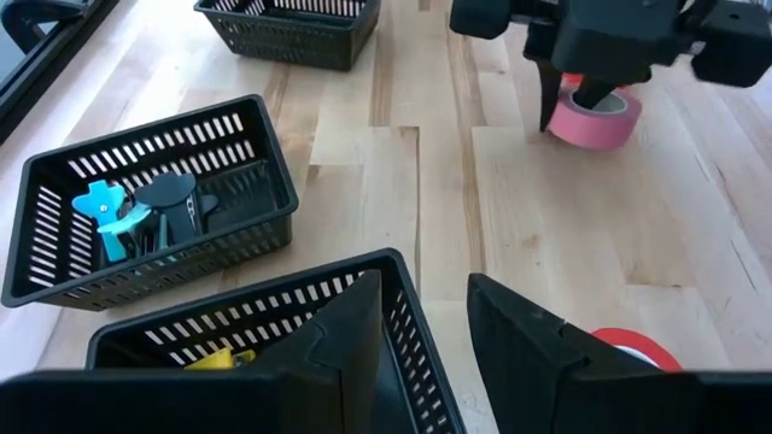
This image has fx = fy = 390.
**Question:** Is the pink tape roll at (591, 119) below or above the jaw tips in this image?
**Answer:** Above.

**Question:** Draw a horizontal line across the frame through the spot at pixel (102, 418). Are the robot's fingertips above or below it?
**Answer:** Above.

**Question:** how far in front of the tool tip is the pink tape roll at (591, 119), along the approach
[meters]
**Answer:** About 0.188 m.

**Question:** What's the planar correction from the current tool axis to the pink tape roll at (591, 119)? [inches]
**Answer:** 5.2 in to the right, 1.1 in up.

